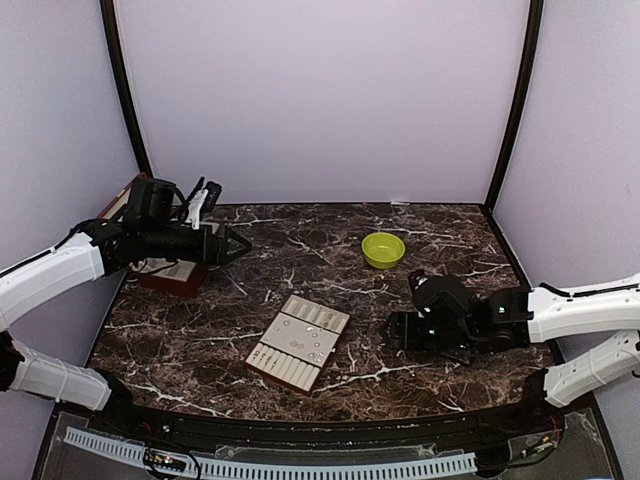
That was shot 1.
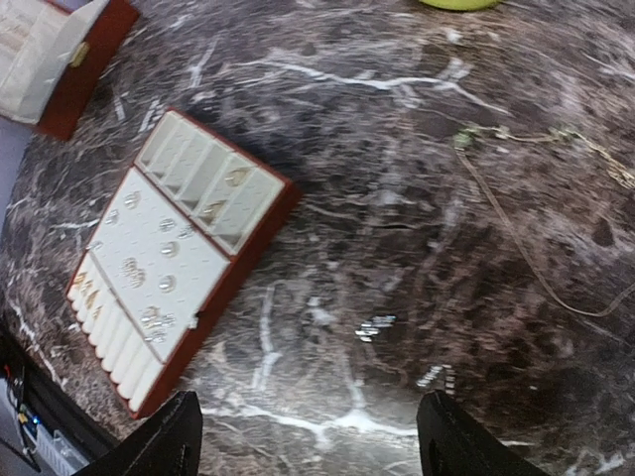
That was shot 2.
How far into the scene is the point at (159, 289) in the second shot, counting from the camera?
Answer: 0.222 m
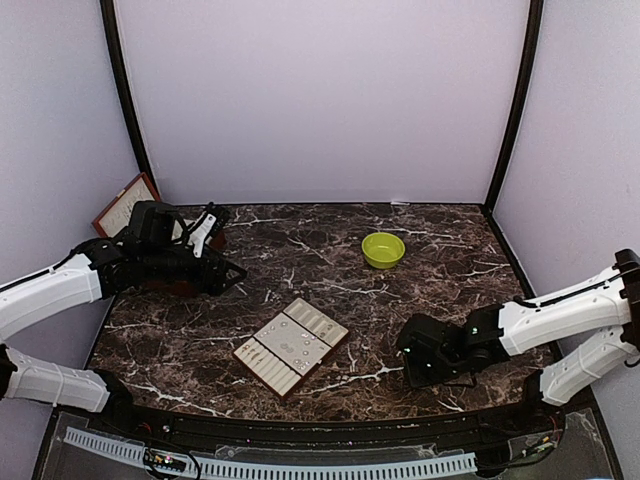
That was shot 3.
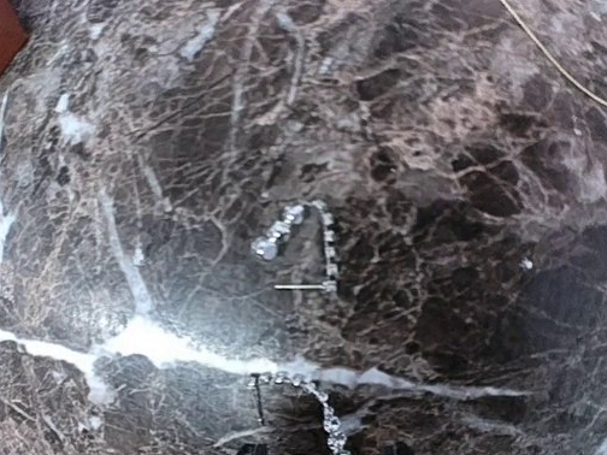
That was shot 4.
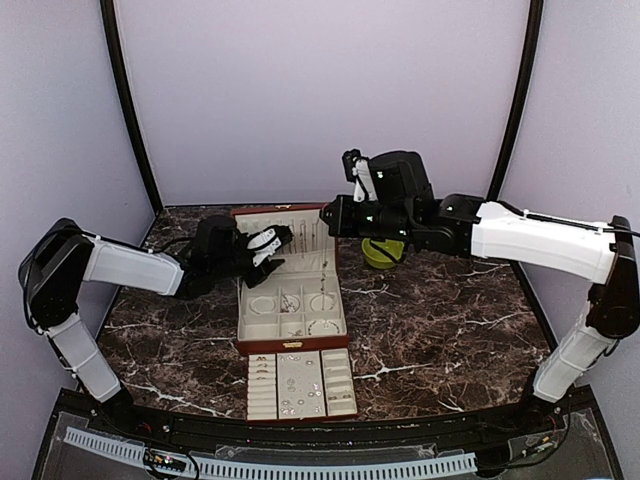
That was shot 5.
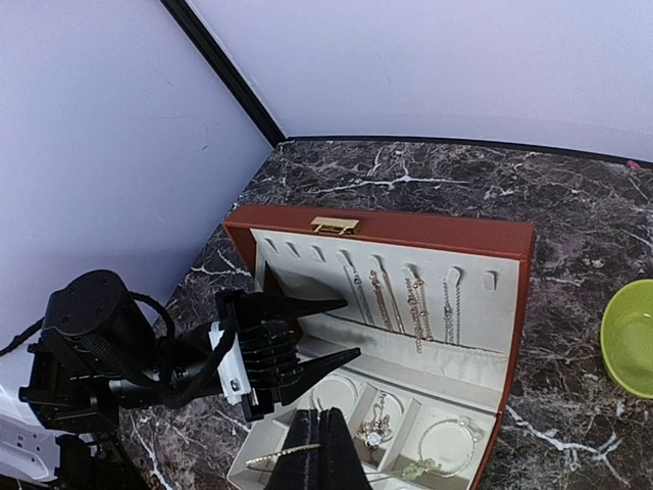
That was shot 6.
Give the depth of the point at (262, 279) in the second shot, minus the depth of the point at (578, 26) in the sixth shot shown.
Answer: -0.056 m
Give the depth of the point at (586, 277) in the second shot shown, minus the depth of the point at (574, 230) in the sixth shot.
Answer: -0.202 m
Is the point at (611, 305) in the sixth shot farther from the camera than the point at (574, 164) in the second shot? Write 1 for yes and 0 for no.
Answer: 1
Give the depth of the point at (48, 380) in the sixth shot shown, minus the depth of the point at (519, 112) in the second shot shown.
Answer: 0.036 m
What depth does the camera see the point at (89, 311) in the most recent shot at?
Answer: 0.185 m
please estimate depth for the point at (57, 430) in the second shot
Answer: 0.283 m
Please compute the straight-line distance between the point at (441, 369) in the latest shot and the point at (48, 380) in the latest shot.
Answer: 0.331 m
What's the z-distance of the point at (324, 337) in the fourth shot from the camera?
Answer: 0.097 m
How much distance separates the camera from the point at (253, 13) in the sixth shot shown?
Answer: 0.523 m
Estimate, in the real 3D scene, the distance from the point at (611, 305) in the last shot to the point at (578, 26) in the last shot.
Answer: 0.319 m
